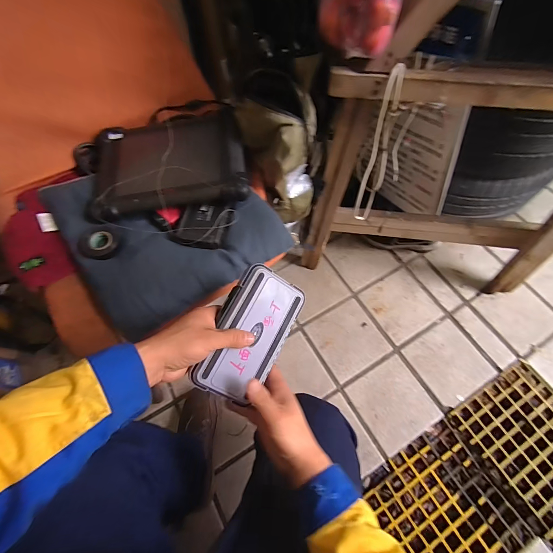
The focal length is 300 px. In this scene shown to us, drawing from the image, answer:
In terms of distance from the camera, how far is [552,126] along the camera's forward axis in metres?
0.693

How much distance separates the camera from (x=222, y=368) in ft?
1.338

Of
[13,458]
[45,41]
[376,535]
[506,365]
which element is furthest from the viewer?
[506,365]

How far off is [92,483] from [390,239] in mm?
996

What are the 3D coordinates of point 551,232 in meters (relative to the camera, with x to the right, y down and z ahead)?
(0.687, -0.111, 0.739)

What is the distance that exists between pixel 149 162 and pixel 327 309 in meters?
0.652

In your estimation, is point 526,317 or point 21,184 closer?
point 21,184

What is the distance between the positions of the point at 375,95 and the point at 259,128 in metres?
0.214

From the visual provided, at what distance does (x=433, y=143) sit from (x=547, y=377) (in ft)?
2.431

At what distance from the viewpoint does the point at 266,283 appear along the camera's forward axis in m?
0.439

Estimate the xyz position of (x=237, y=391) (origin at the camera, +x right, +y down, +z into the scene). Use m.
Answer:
(-0.054, 0.161, 0.414)

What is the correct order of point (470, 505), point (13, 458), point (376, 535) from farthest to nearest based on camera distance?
point (470, 505) > point (376, 535) > point (13, 458)

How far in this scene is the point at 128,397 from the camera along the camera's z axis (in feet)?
1.069

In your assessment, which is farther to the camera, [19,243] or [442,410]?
[442,410]

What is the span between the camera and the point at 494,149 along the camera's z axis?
77.6 centimetres

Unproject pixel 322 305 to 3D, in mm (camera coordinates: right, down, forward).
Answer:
(148, 92, 957)

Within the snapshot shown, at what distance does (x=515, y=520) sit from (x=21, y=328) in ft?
4.976

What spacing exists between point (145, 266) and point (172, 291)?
0.065 metres

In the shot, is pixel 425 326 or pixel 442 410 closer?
pixel 442 410

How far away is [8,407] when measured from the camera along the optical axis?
0.275m

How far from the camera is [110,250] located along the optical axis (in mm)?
534

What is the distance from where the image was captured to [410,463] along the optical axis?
77.0 cm

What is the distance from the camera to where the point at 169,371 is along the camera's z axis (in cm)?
36.7
